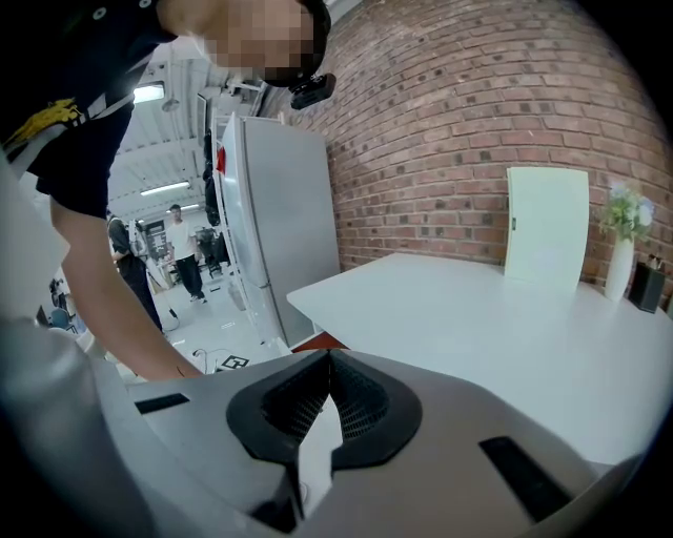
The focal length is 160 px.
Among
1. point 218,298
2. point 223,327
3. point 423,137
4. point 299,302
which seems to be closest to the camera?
point 299,302

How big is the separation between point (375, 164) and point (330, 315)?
77.4cm

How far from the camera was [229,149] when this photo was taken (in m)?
0.57

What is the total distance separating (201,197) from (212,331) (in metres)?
5.11

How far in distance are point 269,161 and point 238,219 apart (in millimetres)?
321

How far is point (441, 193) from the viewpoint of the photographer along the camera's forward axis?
54.4 centimetres

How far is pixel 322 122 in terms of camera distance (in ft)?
2.83

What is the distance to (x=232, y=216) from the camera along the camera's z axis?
0.80 meters

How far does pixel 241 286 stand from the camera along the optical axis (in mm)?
1142

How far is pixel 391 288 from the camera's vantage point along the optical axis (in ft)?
1.41

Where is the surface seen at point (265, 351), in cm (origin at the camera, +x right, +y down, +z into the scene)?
(-64.1, 76.0, 130.8)

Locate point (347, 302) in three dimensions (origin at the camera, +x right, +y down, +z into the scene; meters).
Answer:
(0.031, 0.082, 0.390)

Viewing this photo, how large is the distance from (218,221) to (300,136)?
93.2 centimetres

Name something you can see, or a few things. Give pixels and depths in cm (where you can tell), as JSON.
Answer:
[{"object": "red brick wall", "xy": [473, 104]}, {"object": "tall grey refrigerator", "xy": [280, 220], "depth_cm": 73.9}]

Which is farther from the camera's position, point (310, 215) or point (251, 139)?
point (310, 215)

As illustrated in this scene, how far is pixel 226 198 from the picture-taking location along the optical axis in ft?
2.71

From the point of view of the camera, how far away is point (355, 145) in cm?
75.8

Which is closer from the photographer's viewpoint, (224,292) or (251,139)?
(251,139)
